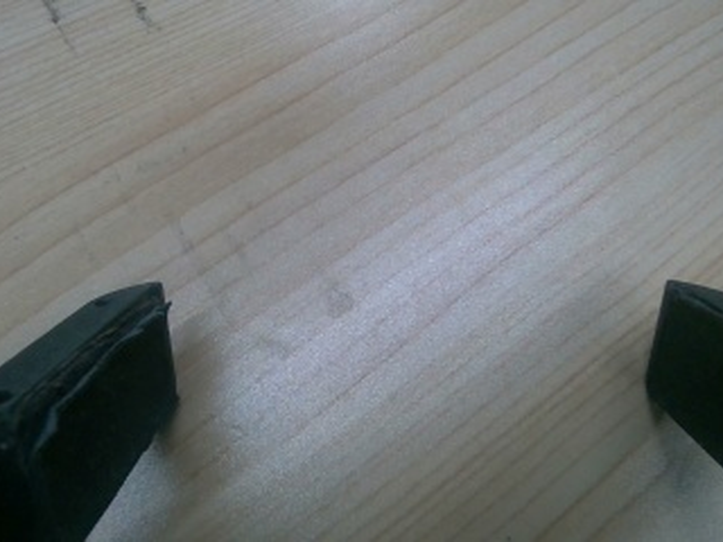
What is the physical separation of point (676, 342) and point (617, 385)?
0.03 meters

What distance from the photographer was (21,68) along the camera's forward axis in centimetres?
12.8

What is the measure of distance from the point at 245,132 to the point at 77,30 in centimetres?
5.9

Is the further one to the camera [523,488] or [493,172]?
[493,172]

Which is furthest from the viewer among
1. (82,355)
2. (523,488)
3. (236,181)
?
(236,181)

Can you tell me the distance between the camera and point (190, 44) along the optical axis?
0.13 metres

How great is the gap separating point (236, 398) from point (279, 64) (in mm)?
86

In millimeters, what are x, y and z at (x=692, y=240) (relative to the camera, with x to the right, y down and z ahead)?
(76, -7, 112)

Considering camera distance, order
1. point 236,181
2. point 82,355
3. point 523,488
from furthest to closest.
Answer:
point 236,181 > point 523,488 > point 82,355

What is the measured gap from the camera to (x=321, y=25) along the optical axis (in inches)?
5.25

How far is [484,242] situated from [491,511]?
5.5 cm

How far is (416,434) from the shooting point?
0.10 meters

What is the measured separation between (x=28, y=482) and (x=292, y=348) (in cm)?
5.4

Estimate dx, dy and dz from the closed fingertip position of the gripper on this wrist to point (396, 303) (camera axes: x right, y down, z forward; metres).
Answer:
(-0.001, -0.001, -0.008)

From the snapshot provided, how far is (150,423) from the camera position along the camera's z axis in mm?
78

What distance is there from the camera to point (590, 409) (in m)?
0.10

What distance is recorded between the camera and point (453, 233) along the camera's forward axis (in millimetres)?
111

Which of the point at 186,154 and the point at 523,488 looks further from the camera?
the point at 186,154

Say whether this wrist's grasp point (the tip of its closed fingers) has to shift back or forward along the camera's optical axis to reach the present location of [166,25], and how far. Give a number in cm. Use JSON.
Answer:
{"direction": "forward", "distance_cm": 2.0}

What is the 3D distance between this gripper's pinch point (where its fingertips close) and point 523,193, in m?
0.04

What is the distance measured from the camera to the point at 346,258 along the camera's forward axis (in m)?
0.11

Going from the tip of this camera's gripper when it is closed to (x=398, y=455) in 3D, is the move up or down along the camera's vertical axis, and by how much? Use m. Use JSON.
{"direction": "down", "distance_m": 0.028}

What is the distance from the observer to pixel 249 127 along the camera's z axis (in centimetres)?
12.1

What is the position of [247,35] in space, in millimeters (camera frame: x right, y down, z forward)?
(-31, -64, 132)

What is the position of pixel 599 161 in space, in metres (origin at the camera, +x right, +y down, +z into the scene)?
(0.058, -0.027, 0.119)

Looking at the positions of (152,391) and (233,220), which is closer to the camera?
(152,391)

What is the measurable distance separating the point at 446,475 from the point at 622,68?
0.11 m
